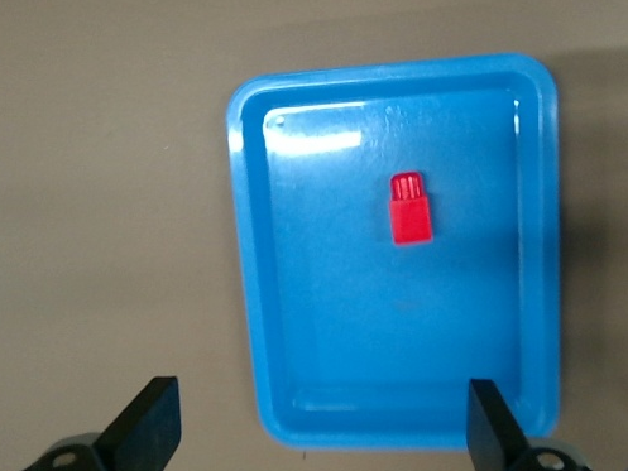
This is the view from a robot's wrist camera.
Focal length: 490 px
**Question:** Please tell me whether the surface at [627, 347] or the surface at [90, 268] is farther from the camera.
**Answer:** surface at [90, 268]

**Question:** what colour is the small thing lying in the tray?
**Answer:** it's red.

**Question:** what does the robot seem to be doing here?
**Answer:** maybe picking up or placing a small object

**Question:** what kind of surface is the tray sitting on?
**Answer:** it's on a plain, smooth beige-brown surface.

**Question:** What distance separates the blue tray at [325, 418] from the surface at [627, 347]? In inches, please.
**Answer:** 11

